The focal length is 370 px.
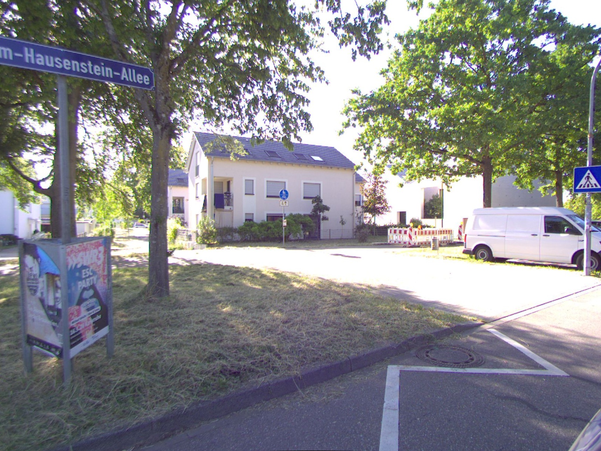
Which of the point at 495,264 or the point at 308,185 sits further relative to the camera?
the point at 308,185

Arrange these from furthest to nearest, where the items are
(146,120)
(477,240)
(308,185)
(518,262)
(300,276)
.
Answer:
(308,185), (477,240), (518,262), (300,276), (146,120)

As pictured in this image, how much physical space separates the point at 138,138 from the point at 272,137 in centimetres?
1196

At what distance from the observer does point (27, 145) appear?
1499 centimetres

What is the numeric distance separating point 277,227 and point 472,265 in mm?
19744

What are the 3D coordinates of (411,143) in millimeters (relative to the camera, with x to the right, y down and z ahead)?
(5770, -4107, 19180)

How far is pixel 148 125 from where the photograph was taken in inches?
231

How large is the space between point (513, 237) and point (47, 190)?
1732 centimetres

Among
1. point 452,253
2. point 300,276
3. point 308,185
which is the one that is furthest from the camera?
point 308,185

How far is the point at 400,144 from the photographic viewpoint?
20.2 m

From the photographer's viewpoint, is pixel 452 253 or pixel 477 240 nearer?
pixel 477 240

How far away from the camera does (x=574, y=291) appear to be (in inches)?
316

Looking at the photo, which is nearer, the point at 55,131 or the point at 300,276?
the point at 300,276

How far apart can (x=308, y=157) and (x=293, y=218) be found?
24.9 feet

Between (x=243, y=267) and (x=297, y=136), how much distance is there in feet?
14.8

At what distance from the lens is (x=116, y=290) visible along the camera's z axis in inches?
274

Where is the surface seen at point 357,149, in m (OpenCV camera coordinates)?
(3.15, -4.07, 20.43)

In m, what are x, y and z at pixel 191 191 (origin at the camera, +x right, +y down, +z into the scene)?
(-10.91, -3.28, 38.01)

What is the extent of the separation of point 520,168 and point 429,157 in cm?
975

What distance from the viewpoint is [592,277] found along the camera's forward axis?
10.1m

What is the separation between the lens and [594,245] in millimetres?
11208

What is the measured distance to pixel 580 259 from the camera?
11647 millimetres

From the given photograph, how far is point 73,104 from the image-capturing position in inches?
119
